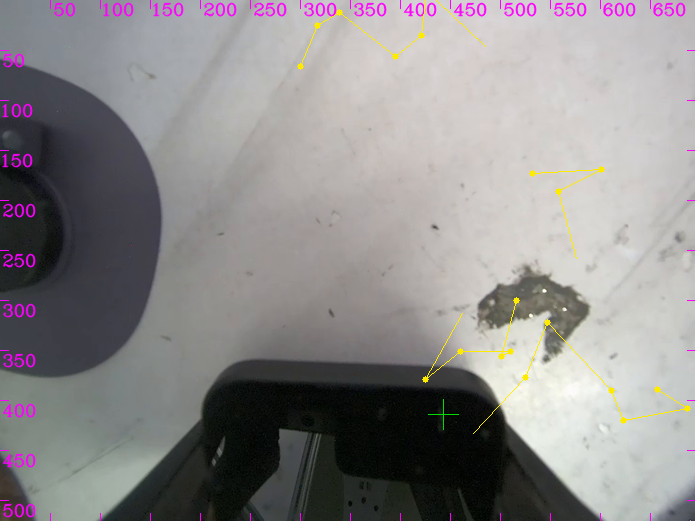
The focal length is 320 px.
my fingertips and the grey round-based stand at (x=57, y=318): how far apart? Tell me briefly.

About 92 mm.

